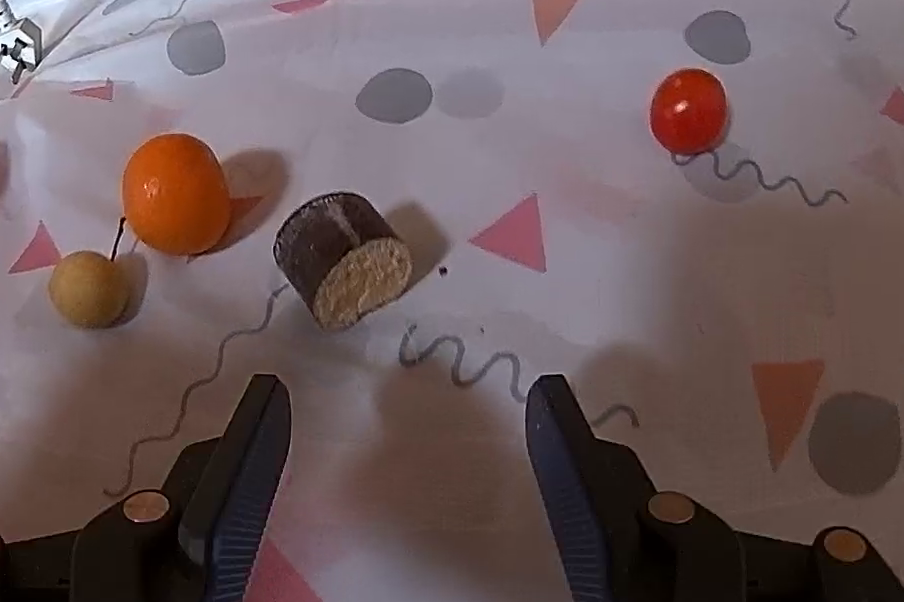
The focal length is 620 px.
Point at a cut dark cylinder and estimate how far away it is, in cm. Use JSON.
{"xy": [339, 250], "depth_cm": 16.2}
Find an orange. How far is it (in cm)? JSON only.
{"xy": [172, 187], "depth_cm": 18.4}
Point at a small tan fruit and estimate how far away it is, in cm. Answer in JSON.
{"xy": [89, 291], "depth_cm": 17.8}
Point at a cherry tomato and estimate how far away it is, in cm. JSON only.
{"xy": [689, 110], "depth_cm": 19.2}
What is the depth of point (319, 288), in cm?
16.2
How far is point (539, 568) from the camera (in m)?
0.124
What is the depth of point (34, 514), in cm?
14.3
